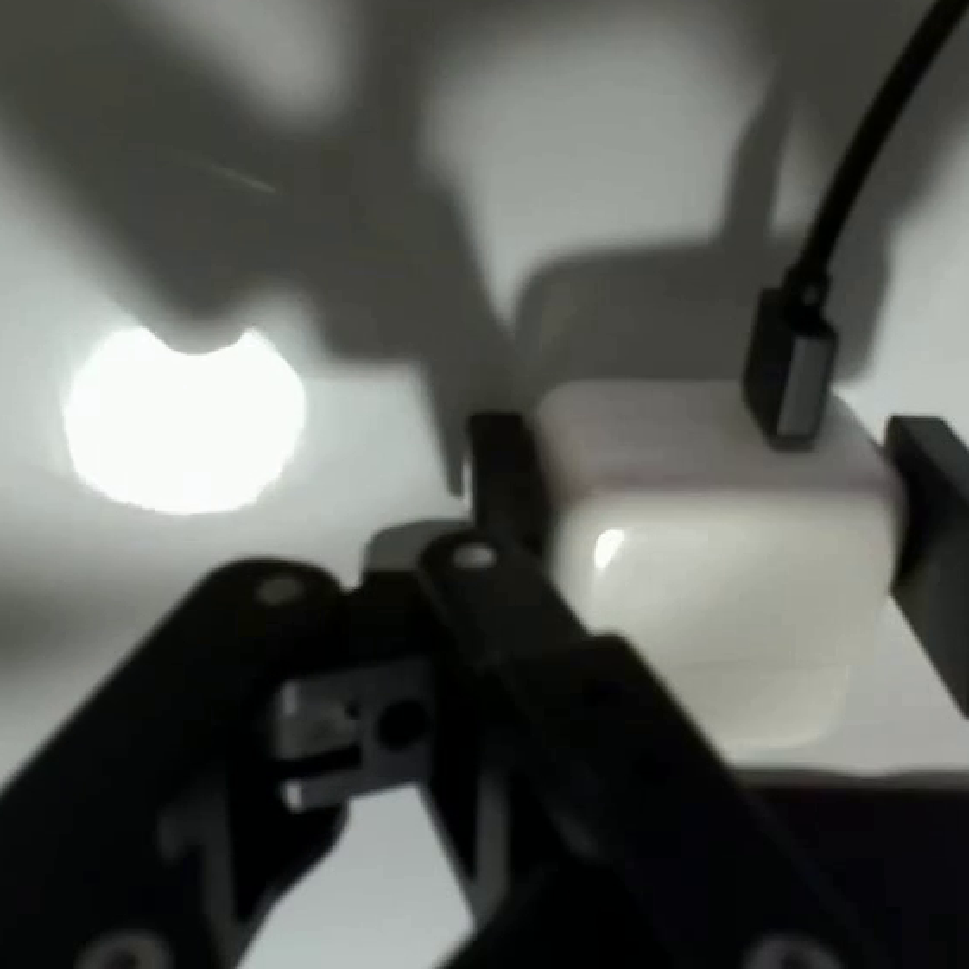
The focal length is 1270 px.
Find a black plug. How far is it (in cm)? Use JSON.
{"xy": [790, 335], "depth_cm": 14.8}
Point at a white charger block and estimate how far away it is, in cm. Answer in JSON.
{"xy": [729, 539], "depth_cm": 14.6}
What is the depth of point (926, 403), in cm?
18.6
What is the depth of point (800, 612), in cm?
15.3
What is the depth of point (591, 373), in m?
0.170
